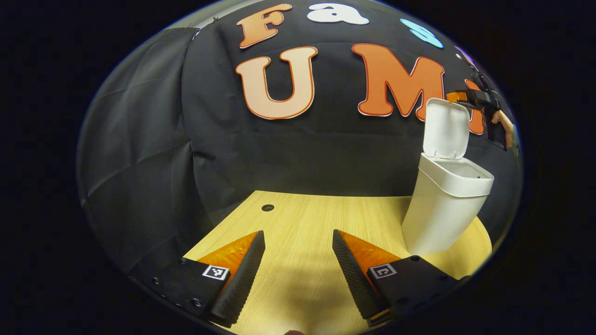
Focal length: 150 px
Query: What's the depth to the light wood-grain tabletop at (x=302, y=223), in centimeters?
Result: 50.1
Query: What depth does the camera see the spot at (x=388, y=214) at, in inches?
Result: 18.9
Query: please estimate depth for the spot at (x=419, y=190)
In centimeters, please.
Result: 31.1
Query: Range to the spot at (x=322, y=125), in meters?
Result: 0.481
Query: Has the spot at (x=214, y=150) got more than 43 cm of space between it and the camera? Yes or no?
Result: Yes
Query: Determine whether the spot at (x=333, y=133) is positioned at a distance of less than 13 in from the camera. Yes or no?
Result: No
